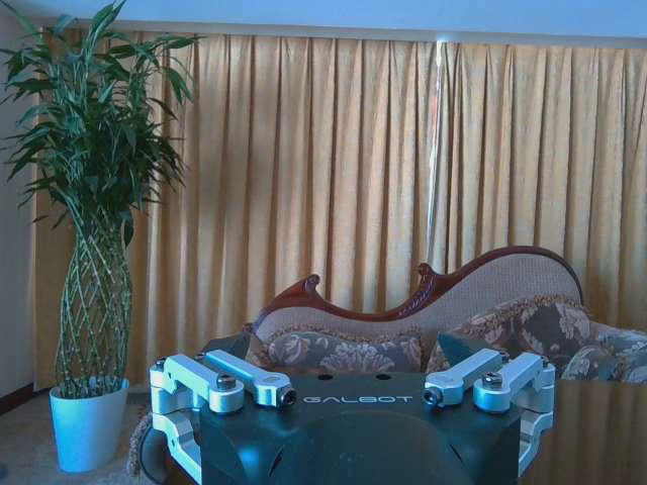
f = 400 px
(1) The spot at column 418, row 103 — depth, in metres? Roughly is fine.
Solution: 2.5
(2) Estimate depth: the spot at column 357, row 62. Report lengths in metres. Roughly is fine.
Solution: 2.5
(3) Depth check: is the spot at column 549, row 45 in front of the spot at column 377, row 317 from the camera's point of view? Yes or no?
Solution: No.
(4) what depth is the spot at column 63, row 104 at
Report lengths in metres. Roughly is fine.
Solution: 1.7
